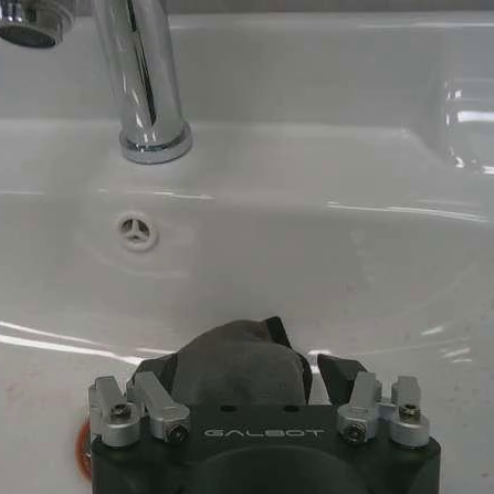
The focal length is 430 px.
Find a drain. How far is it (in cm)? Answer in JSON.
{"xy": [136, 227], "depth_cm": 27.2}
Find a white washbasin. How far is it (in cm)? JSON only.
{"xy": [379, 188], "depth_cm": 26.0}
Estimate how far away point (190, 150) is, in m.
0.30
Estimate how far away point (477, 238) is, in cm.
23.7
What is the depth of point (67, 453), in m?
0.27
